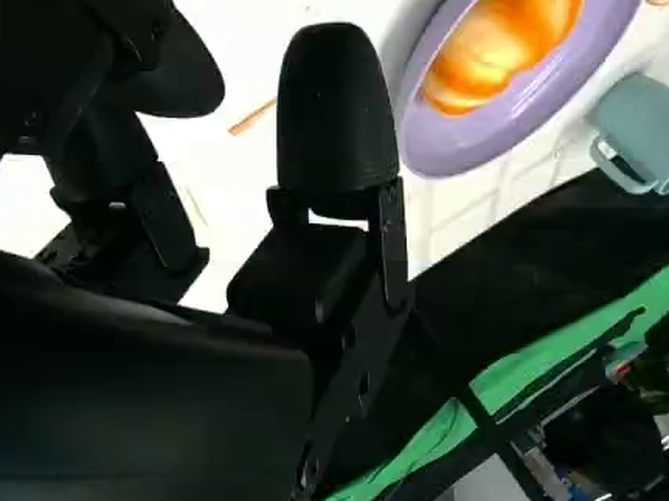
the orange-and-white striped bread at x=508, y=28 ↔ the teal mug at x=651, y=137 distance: 28.3 centimeters.
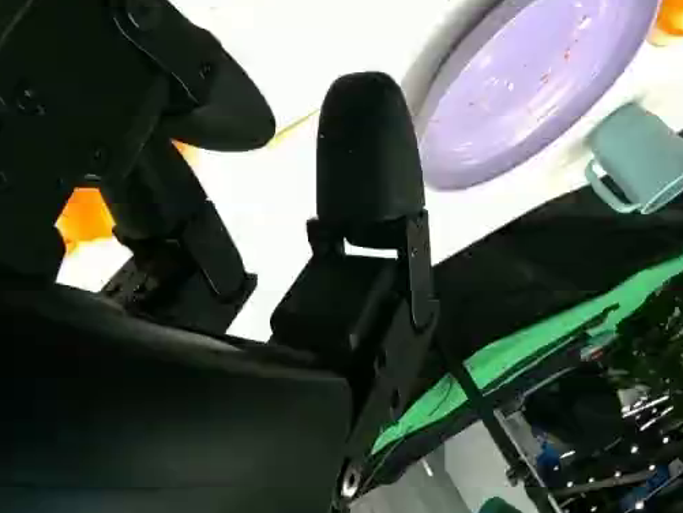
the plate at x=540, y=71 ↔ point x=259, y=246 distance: 24.1 centimeters.
